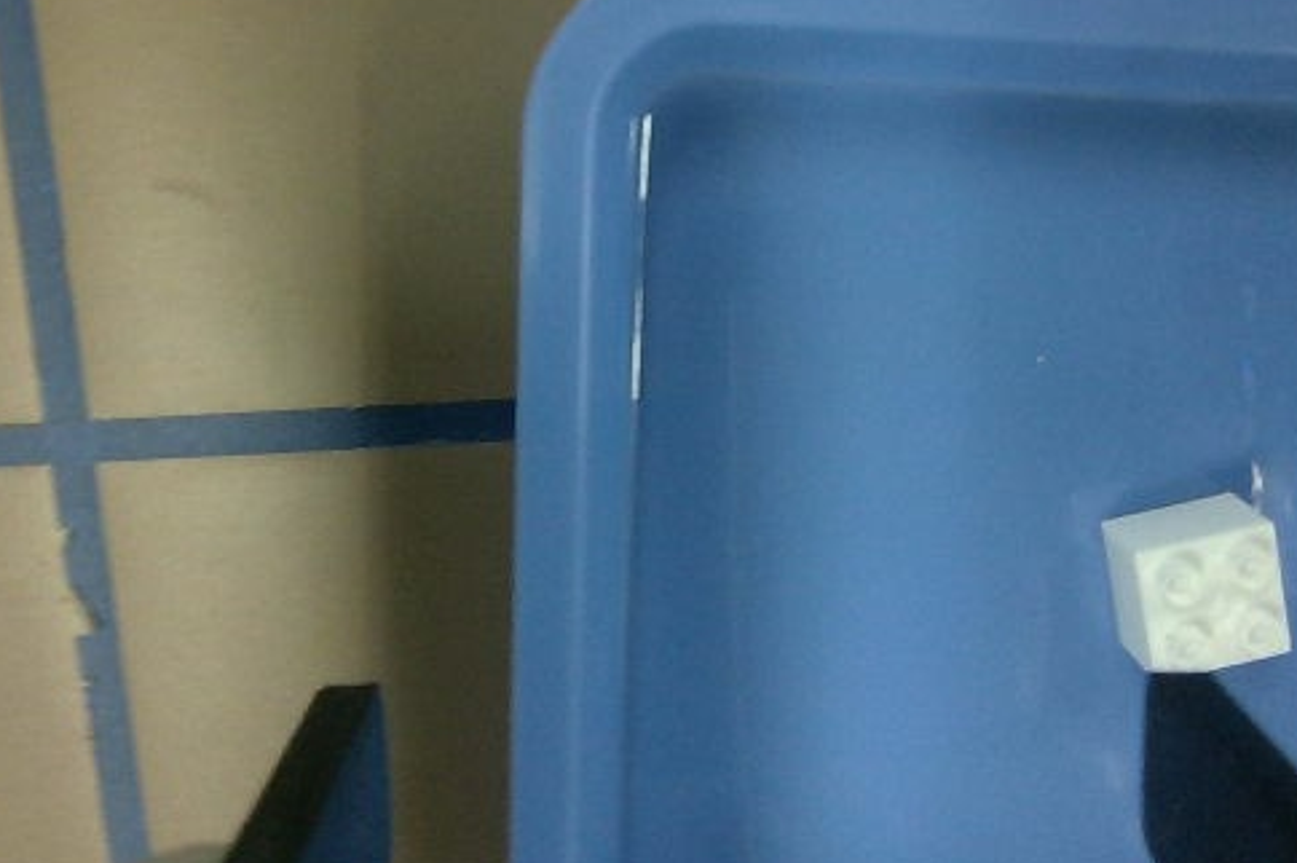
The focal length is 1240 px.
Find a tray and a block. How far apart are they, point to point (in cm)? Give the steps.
Tray: pixel (933, 269), depth ~ 27.8 cm
Block: pixel (1196, 566), depth ~ 27.4 cm
Difference across the image ~ 8.7 cm
Depth difference = 27.8 - 27.4 = 0.4 cm
Total distance = sqrt(difference across the image**2 + depth difference**2) = sqrt(8.7**2 + 0.4**2) = 8.7 cm
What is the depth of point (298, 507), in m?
0.282
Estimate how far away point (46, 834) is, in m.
0.293
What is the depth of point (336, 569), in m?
0.285
